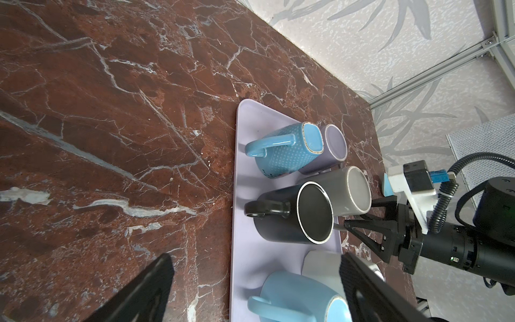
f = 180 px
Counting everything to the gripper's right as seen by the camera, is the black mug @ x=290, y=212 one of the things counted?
yes
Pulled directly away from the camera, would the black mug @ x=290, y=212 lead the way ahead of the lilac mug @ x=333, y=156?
no
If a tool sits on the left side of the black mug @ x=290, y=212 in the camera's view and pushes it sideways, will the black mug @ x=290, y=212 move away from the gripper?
yes
